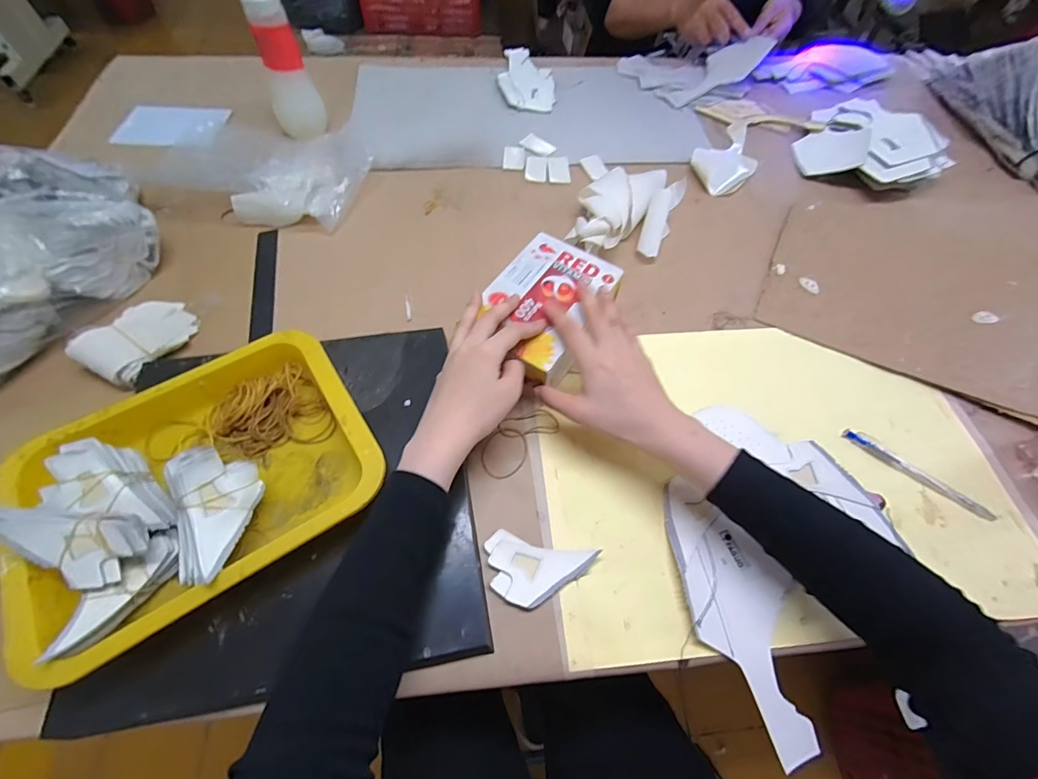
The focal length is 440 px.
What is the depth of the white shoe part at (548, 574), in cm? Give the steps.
Opposite edges: (484, 543), (591, 566)
Physical span across the view ≈ 9.3 cm
Apparent span = √((591 - 484)² + (566 - 543)²) = 109 px
Distance from the camera = focal length × physical span / apparent span = 440 × 9.3 / 109 = 37.5 cm
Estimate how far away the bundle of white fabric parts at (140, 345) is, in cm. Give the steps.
Opposite edges: (93, 373), (180, 302)
Physical span across the view ≈ 11.6 cm
Apparent span = √((180 - 93)² + (373 - 302)²) = 112 px
Distance from the camera = focal length × physical span / apparent span = 440 × 11.6 / 112 = 45.6 cm
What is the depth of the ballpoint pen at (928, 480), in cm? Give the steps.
Opposite edges: (844, 429), (993, 520)
Physical span across the view ≈ 17.2 cm
Apparent span = √((993 - 844)² + (520 - 429)²) = 175 px
Distance from the camera = focal length × physical span / apparent span = 440 × 17.2 / 175 = 43.2 cm
